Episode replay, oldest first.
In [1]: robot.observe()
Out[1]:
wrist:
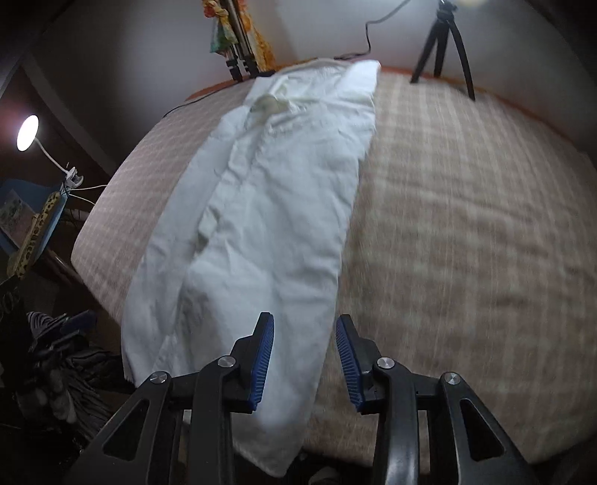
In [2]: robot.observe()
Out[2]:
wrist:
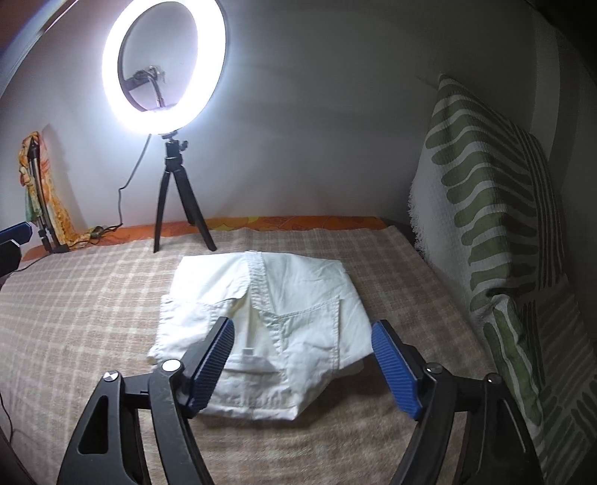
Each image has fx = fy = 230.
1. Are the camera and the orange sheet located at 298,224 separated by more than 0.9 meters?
No.
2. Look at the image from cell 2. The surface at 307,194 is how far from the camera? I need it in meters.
Around 0.474 meters.
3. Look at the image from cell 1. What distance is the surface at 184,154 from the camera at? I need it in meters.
Around 0.334 meters.
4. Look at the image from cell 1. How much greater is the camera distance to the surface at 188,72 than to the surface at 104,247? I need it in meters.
Around 0.179 meters.
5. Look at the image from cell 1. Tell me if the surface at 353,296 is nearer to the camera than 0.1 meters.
No.
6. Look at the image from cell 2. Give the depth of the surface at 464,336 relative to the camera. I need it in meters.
Around 0.262 meters.
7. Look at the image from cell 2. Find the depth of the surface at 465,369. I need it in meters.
Around 0.220 meters.
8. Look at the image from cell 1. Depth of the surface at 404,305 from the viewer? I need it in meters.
Around 0.156 meters.
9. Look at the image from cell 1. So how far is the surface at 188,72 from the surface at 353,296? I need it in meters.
Around 0.764 meters.
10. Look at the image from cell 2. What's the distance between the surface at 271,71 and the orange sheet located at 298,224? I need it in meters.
Around 0.311 meters.
